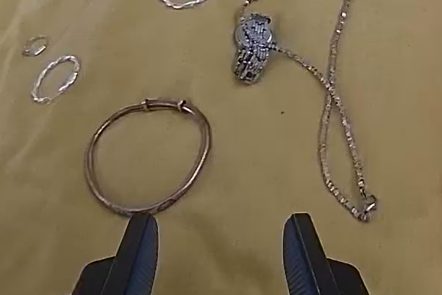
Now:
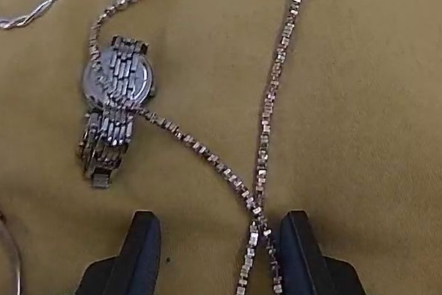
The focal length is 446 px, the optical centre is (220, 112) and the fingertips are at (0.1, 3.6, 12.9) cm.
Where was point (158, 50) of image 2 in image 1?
[277, 21]
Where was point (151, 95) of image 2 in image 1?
[274, 42]
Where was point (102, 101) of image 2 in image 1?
[247, 44]
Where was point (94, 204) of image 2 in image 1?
[246, 93]
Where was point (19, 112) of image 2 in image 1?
[195, 51]
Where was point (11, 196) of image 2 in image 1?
[194, 93]
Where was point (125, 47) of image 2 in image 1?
[259, 19]
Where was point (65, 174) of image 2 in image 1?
[227, 80]
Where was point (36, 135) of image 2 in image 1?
[208, 62]
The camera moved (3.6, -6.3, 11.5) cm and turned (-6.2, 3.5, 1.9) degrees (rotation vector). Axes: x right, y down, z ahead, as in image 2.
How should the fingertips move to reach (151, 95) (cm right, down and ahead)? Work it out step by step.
Match in image 1: (274, 42)
Lens distortion: small
Without the rotation = (274, 42) rotated by (6.2, -3.5, -1.9) degrees = (244, -9)
Parallax in y = -9 − 95 = -104 px
Pixels from centre = -9 − 112 = -121 px
Depth = (focal length × move down − pixels from centre × move ahead) / parallax = (446 × (-6.3) − (-121) × 11.5) / (-104) = (-2809.8 − (-1391.5)) / (-104) = -1418.3 / (-104) = 13.6 cm
Right of the camera = (x − centre x) × depth / focal length = (151 − 220) × 13.6 / 446 = -2.1 cm
Down from the camera = (y − centre y) × depth / focal length = (95 − 112) × 13.6 / 446 = -0.5 cm
From the fingertips = (right, down, depth) − fingertips = (-2.1, -0.5, 13.6) − (0.1, 3.6, 12.9) = (-2.2, -4.1, 0.7) cm
If I closed now, would that point be between the fingertips? no
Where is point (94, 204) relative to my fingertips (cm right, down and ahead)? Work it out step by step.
Match in image 1: (246, 93)
Lens distortion: small
Without the rotation = (246, 93) rotated by (6.2, -3.5, -1.9) degrees = (217, 44)
Parallax in y = 44 − 204 = -160 px
Pixels from centre = 44 − 112 = -68 px
Depth = (focal length × move down − pixels from centre × move ahead) / parallax = (446 × (-6.3) − (-68) × 11.5) / (-160) = (-2809.8 − (-782)) / (-160) = -2027.8 / (-160) = 12.7 cm
Right of the camera ≈ -3.8 cm
Down from the camera ≈ 2.7 cm
From the fingertips = (right, down, depth) − fingertips = (-3.8, 2.7, 12.7) − (0.1, 3.6, 12.9) = (-3.9, -0.9, -0.2) cm
If I closed now, would that point be between the fingertips? maybe
